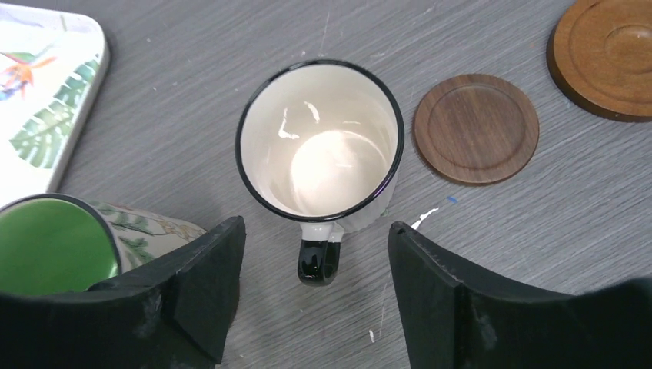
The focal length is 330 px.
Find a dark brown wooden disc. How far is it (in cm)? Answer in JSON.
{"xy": [476, 121], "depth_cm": 25.0}
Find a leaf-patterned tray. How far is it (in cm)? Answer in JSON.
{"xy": [53, 44], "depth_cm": 34.7}
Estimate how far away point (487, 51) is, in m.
0.268
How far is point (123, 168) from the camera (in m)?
0.304
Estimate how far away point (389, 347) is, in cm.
23.2
